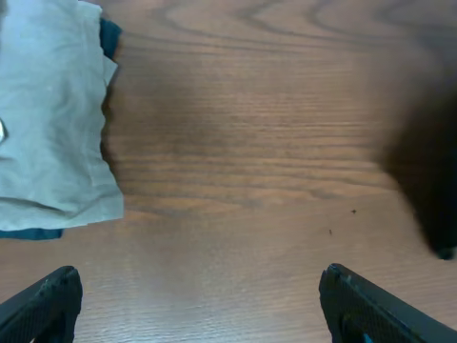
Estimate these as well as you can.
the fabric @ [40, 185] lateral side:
Left.
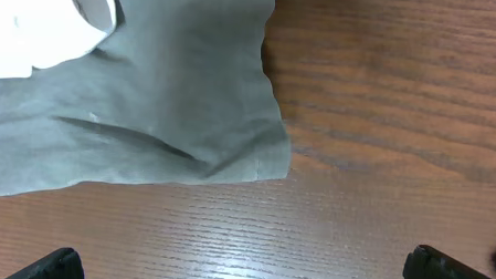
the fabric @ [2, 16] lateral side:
Left.
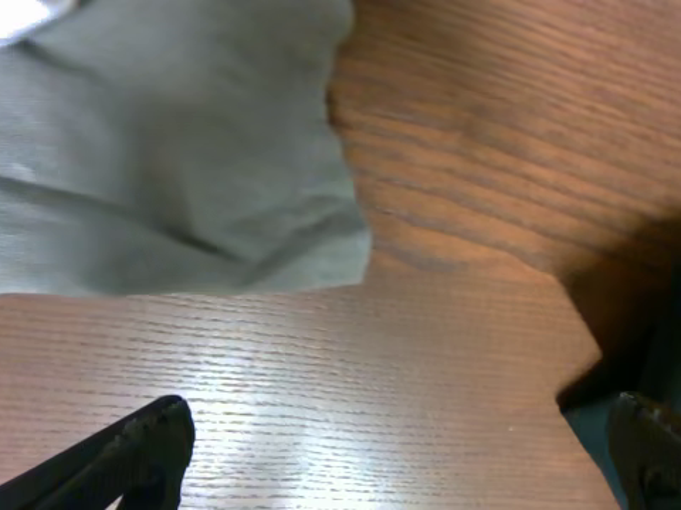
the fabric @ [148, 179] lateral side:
Left.
